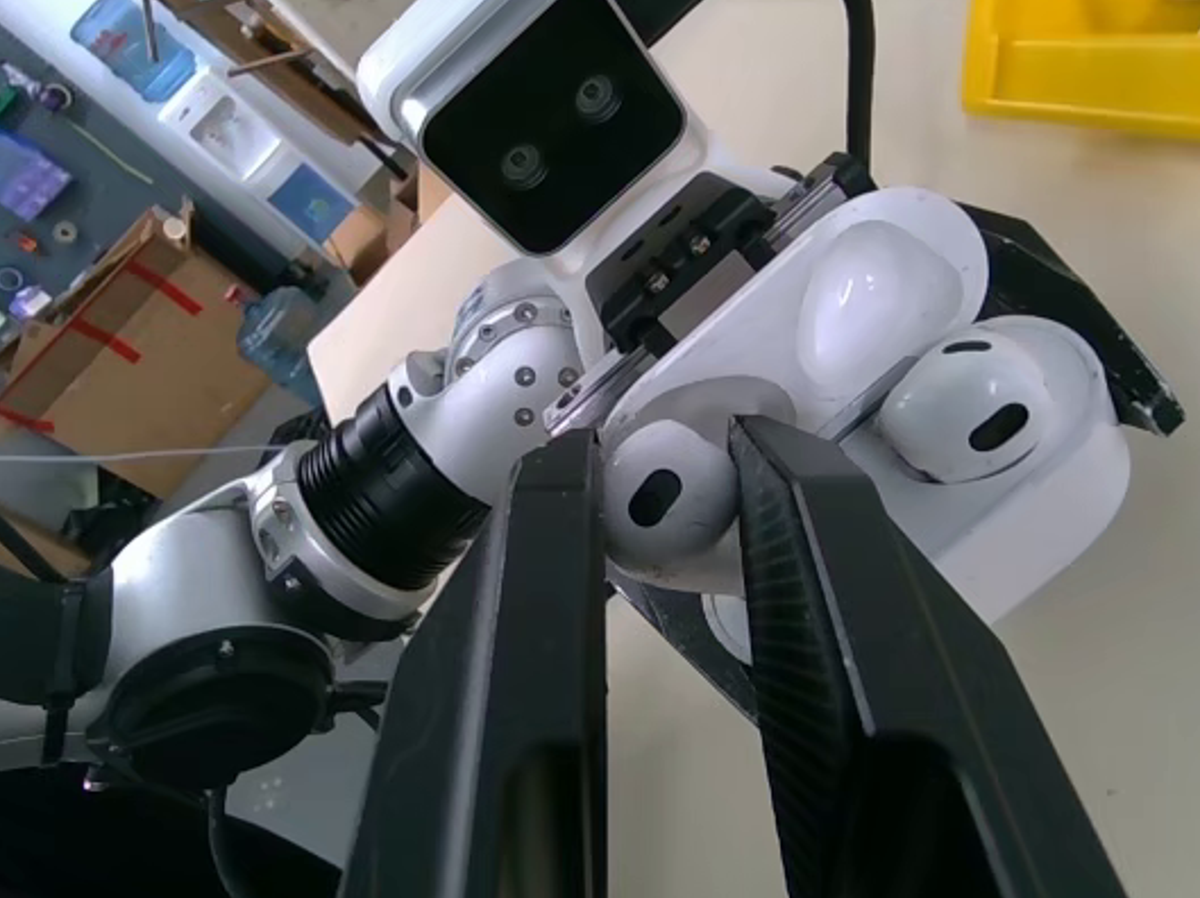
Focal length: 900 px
Q1. For a 2 in opening, is the earbud near (969, 411) narrow enough? Return a boolean.
A1. true

Q2. Say the depth of the earbud near (969, 411). (Unit: inches) Round it.
A2. 4 in

